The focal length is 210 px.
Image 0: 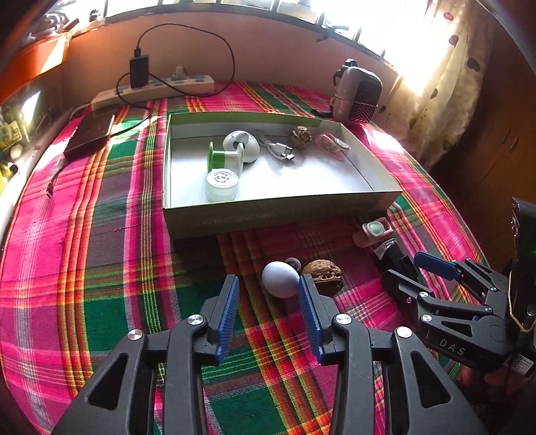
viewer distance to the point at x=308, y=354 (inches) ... 5
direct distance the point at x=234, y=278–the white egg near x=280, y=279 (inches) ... 1
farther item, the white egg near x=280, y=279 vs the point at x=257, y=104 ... point at x=257, y=104
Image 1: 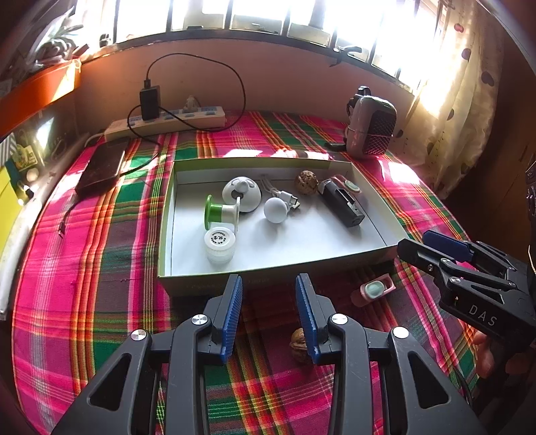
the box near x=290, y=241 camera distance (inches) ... 8
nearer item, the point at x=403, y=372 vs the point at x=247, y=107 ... point at x=403, y=372
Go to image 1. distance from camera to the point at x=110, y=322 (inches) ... 5
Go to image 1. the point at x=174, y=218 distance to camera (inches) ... 8
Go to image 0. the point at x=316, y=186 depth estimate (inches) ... 8
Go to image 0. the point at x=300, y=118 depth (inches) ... 10
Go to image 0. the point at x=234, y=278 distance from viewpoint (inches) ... 4
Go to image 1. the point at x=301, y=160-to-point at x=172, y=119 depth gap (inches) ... 3
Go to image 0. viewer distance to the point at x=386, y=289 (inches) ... 6
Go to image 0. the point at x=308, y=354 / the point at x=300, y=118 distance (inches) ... 10
